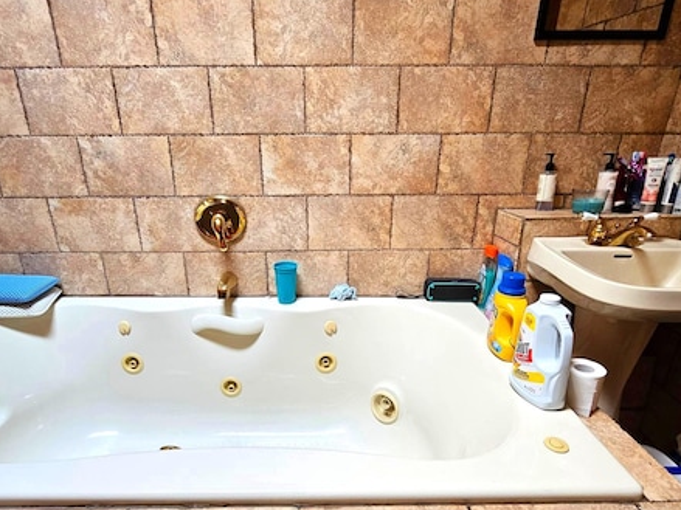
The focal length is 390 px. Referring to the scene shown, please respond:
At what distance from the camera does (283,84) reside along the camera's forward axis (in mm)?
1215

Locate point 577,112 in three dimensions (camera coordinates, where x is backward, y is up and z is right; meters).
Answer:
(-1.29, 0.43, 0.73)

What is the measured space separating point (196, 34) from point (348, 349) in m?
1.09

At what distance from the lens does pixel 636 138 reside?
133 centimetres

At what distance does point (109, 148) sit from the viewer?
1229 mm

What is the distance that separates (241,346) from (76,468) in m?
0.71

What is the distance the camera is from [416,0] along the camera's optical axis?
118 centimetres

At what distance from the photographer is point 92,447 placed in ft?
4.10

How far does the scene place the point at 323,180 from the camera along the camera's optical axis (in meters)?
1.29

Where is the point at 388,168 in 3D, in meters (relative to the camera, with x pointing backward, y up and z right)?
(-1.30, 0.27, 0.15)

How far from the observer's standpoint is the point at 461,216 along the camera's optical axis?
1352 millimetres

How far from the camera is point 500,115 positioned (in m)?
1.27

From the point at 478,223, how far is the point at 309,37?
0.79 metres

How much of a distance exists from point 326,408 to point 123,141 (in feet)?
3.68

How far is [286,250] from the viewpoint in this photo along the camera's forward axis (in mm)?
1353

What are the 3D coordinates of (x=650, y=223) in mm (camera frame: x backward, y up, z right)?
(-1257, 88, 943)

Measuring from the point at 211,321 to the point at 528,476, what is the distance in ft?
3.29

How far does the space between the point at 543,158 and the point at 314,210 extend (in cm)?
76
